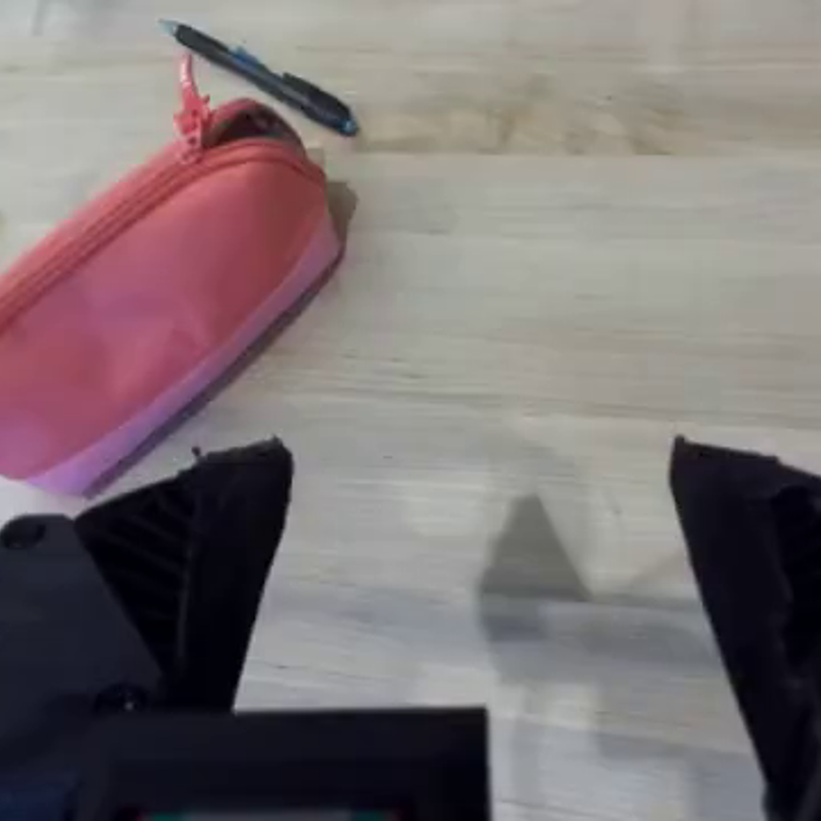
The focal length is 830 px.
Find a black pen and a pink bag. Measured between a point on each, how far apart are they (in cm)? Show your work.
Black pen: pixel (324, 110), depth ~ 45.7 cm
Pink bag: pixel (153, 286), depth ~ 37.8 cm
Gap in the image plane ~ 12.4 cm
Depth gap = 45.7 - 37.8 = 7.9 cm
Distance = sqrt(gap in the image plane**2 + depth gap**2) = sqrt(12.4**2 + 7.9**2) = 14.7 cm
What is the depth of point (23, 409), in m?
0.384
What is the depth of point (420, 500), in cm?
41.5
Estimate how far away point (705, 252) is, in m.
0.411
